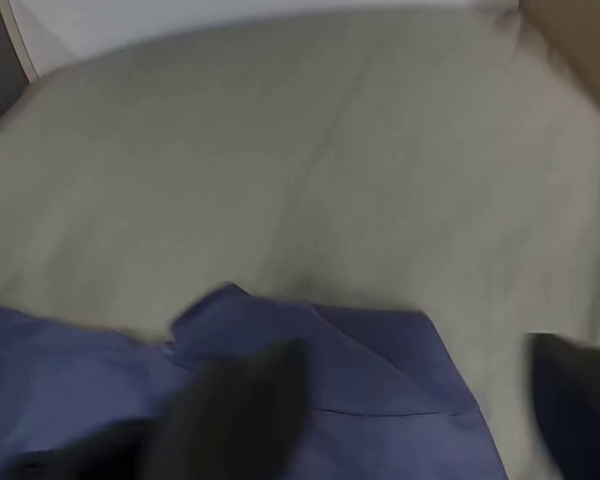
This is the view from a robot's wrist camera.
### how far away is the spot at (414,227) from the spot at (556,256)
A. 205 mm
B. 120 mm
B.

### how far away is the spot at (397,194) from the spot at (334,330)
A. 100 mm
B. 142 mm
B.

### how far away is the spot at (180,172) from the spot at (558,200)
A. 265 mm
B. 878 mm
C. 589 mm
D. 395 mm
D.

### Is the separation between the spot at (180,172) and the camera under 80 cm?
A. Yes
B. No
A.

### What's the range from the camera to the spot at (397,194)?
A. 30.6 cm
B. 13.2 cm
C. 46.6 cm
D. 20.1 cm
A.

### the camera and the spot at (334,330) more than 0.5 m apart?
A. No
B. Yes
A.

